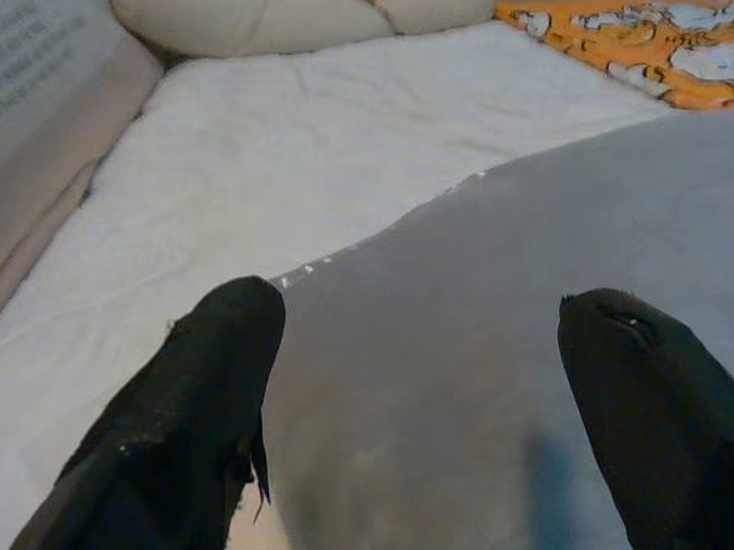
nearer item, point (351, 445) vs point (331, 289):
point (351, 445)
nearer item, point (193, 540) vs point (498, 188):
point (193, 540)
nearer item, point (39, 60) vs point (208, 406):
point (208, 406)
viewer distance to point (321, 151) (centimeters):
60.7
